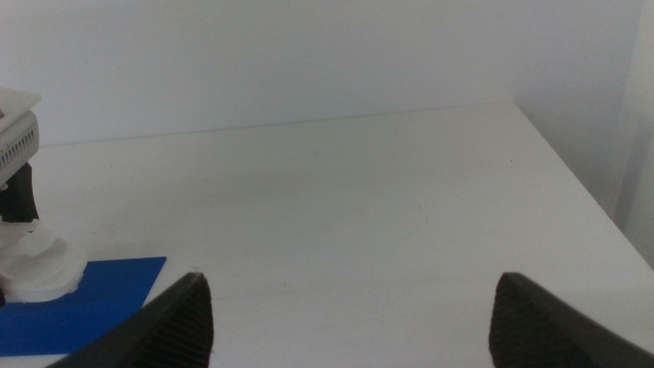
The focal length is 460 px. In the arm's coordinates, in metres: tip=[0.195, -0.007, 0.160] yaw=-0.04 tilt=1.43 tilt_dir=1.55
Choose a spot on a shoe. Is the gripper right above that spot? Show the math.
Shoe: at (42, 271)
Where the gripper would land: below the image
Error right in the image ≈ -0.230 m
Error up in the image ≈ 0.179 m
Image right, in the arm's axes = (cos(yaw), sin(yaw)) = (cos(-0.04), sin(-0.04)) = (0.999, -0.040)
Image up, in the arm's axes = (-sin(yaw), cos(yaw)) = (0.040, 0.999)
Move = error right × image right + error up × image up = -0.230 × (0.999, -0.040) + 0.179 × (0.040, 0.999) = (-0.223, 0.188) m
New position = tip + move = (0.195, -0.007) + (-0.223, 0.188) = (-0.028, 0.181) m
Distance to move = √((-0.223)² + 0.188²) = 0.292 m
Lined up (within 0.02 m)? 0.292 ≥ 0.02, so no
